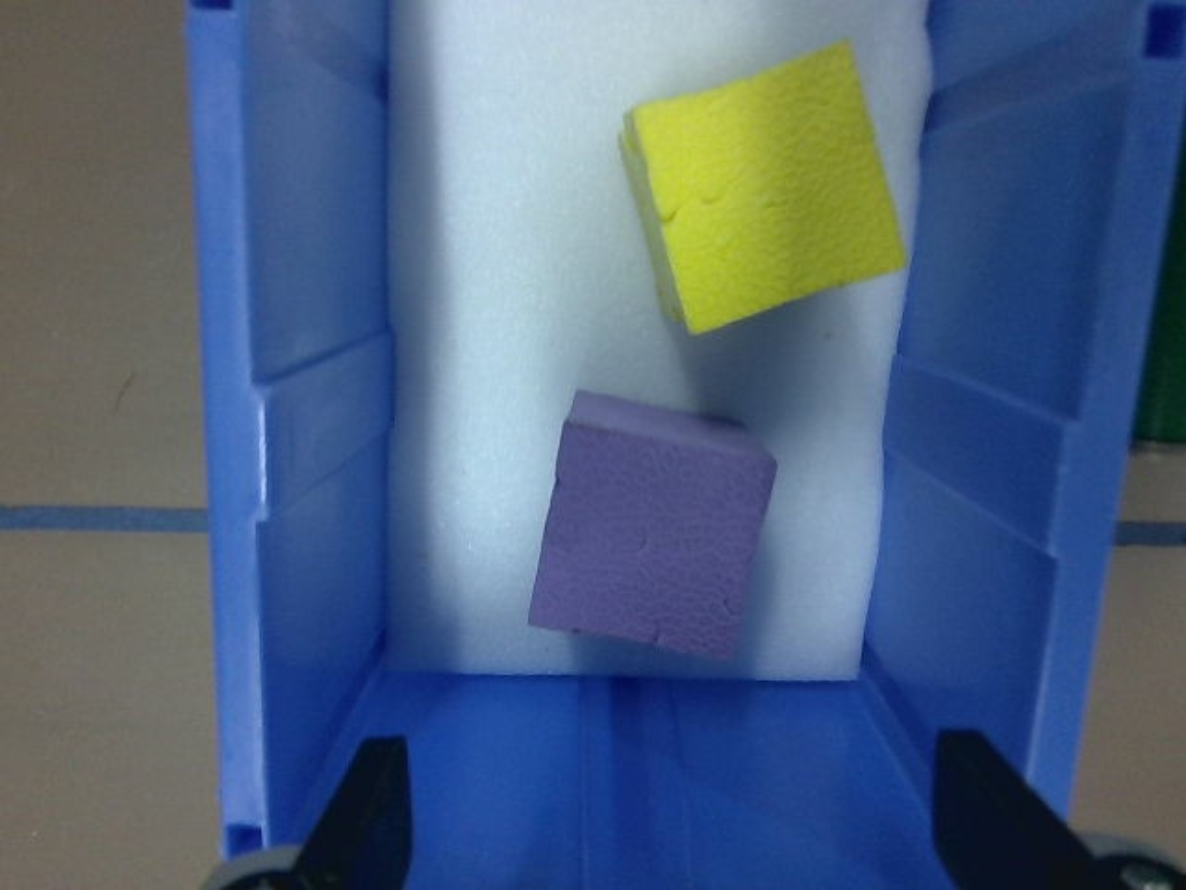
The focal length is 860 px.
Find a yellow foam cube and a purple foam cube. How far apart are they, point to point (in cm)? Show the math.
Yellow foam cube: pixel (769, 184), depth ≈ 21.8 cm
Purple foam cube: pixel (649, 551), depth ≈ 23.8 cm
Difference across the image ≈ 10.0 cm
Depth difference = 23.8 - 21.8 = 2.0 cm
Distance = √(difference across the image² + depth difference²) = √(10.0² + 2.0²) = 10.2 cm
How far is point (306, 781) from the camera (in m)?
0.231
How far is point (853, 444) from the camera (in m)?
0.293
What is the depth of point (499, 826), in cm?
23.9
